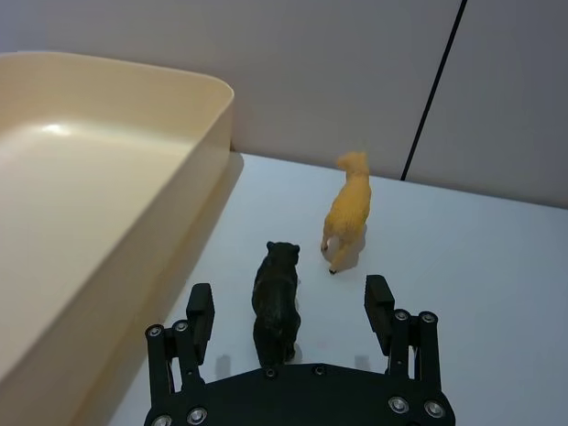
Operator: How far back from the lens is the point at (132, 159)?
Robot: approx. 37.7 cm
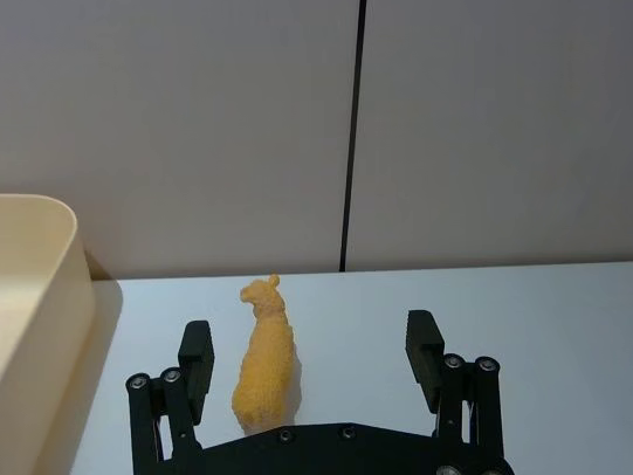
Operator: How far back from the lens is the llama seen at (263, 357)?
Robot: approx. 24.8 cm
